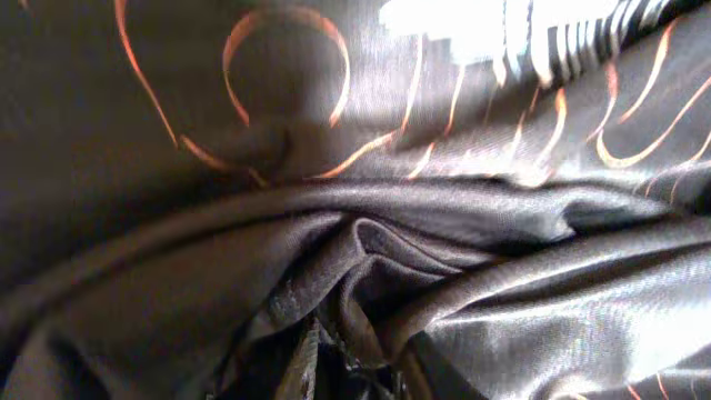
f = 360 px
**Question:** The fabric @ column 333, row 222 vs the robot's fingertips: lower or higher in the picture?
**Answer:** higher

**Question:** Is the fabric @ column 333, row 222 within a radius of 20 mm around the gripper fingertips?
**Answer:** no

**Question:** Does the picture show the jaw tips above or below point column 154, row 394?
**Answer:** above

